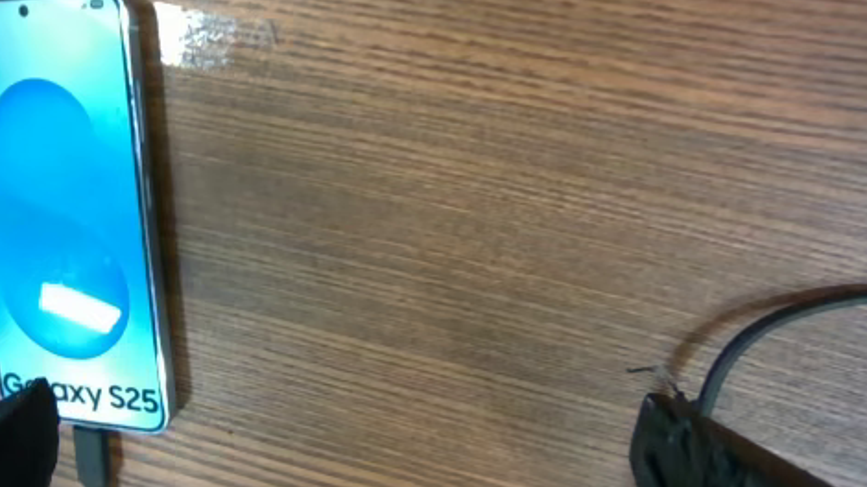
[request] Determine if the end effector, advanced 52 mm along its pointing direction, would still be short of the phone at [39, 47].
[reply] Yes.
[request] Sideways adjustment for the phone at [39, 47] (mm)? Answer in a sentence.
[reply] Compared with the fingertips, the phone at [39, 47] sits off to the side by 94 mm to the left.
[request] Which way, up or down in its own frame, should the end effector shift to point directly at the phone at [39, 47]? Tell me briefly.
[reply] Move the gripper up.
